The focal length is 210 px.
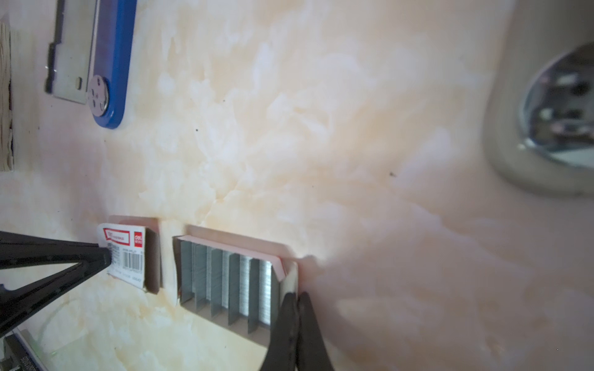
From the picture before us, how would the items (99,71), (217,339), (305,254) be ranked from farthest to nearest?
(99,71)
(217,339)
(305,254)

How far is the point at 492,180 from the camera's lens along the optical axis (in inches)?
2.61

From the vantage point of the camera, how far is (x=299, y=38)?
93 millimetres

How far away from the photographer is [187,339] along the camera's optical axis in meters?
0.14

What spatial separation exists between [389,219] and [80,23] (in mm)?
216

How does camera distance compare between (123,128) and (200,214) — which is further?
(123,128)

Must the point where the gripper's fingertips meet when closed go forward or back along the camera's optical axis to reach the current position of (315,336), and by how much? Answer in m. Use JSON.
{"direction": "back", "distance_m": 0.027}

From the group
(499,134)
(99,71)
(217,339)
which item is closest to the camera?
(499,134)

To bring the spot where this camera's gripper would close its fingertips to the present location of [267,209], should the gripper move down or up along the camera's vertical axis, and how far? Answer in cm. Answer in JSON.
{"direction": "up", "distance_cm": 3.9}

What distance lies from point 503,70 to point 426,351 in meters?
0.09

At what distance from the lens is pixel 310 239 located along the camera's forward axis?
95 millimetres

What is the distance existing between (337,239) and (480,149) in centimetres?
5.8

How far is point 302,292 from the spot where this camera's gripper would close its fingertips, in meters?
0.007

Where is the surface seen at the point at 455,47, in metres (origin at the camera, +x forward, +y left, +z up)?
(0.068, -0.053, 0.043)

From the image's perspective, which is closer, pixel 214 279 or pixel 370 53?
pixel 370 53

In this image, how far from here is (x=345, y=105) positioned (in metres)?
0.09

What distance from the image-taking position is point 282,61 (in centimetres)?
9.7

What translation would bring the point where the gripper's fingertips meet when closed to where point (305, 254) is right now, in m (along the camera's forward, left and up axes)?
(0.002, -0.006, 0.021)

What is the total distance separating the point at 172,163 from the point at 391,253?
13.7 centimetres

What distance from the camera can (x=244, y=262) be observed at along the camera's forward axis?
10.7cm

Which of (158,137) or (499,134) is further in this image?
(158,137)

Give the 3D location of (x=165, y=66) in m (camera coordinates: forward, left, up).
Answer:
(0.135, 0.085, 0.073)

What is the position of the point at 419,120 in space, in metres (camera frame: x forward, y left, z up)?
(0.074, -0.044, 0.022)

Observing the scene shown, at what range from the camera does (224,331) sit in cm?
12.2

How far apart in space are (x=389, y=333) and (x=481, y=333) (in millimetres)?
29

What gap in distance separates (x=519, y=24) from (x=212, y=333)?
0.19 m

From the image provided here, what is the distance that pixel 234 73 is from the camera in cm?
11.0
